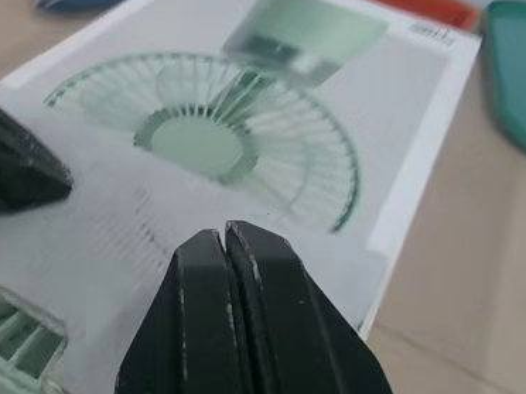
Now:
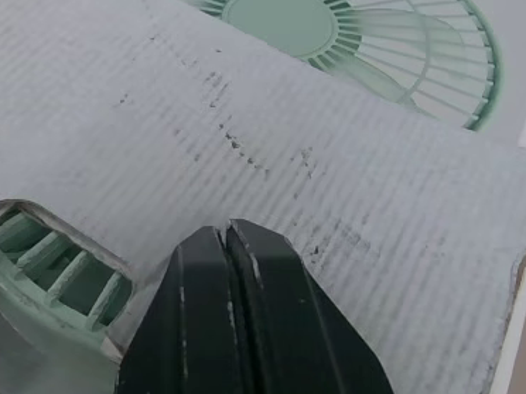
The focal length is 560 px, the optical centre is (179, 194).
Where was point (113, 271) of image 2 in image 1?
[61, 338]
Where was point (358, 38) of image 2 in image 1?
[255, 159]
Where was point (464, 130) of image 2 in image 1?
[327, 233]
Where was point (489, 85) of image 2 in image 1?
[350, 198]
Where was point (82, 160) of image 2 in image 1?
[36, 258]
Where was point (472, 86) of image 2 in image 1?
[337, 199]
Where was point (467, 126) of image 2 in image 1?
[330, 230]
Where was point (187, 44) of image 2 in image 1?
[122, 164]
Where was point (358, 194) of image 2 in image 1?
hidden
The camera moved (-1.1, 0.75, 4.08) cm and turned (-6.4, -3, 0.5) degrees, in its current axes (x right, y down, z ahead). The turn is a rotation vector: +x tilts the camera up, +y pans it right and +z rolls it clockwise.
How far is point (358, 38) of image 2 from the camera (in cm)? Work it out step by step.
Match in image 1: (255, 159)
Lens distortion: small
With the camera's turn undone = (255, 159) rotated by (6.4, 3, -0.5) degrees = (286, 94)
Shift in x = 286 - 358 = -72 px
Pixels from centre = 286 - 179 = 107 px
Depth = (focal length * move right - pixels from centre * move ahead) / shift = (560 * (-1.1) - 107 * 4.08) / (-72) = (-616 - 436.56) / (-72) = -1052.56 / (-72) = 14.6 cm
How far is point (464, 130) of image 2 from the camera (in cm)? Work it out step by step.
Match in image 1: (327, 233)
Lens distortion: small
With the camera's turn undone = (327, 233) rotated by (6.4, 3, -0.5) degrees = (359, 169)
Shift in x = 359 - 464 = -105 px
Pixels from centre = 359 - 179 = 180 px
Depth = (focal length * move right - pixels from centre * move ahead) / shift = (560 * (-1.1) - 180 * 4.08) / (-105) = (-616 - 734.4) / (-105) = -1350.4 / (-105) = 12.9 cm
